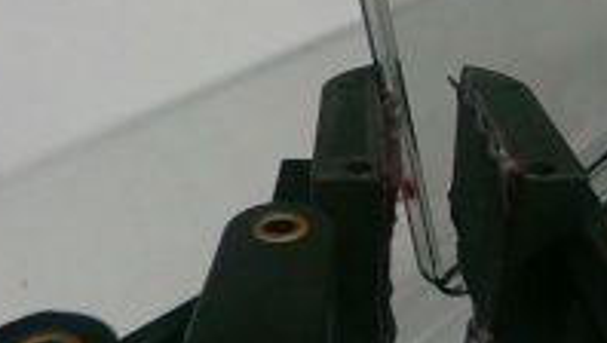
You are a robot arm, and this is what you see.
depth to the spot at (105, 310)	17 cm
depth to the spot at (442, 252)	10 cm
depth to the spot at (289, 301)	6 cm
depth to the spot at (203, 179)	20 cm
depth to the spot at (341, 145)	8 cm
